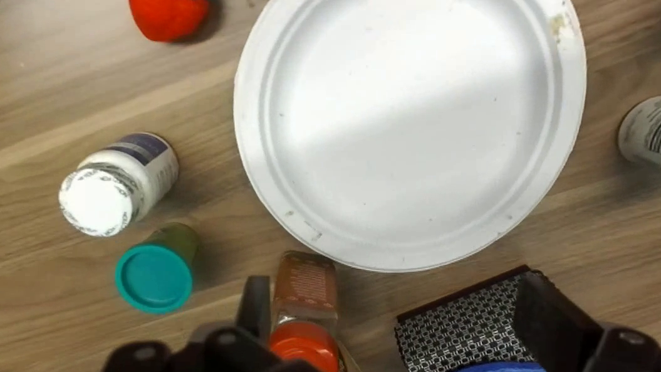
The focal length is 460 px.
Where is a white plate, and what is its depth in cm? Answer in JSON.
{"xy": [405, 244], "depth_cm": 33.3}
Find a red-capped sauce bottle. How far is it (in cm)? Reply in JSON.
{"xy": [306, 289], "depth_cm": 29.8}
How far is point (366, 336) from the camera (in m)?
0.381
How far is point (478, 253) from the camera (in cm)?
35.0
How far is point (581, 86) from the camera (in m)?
0.280
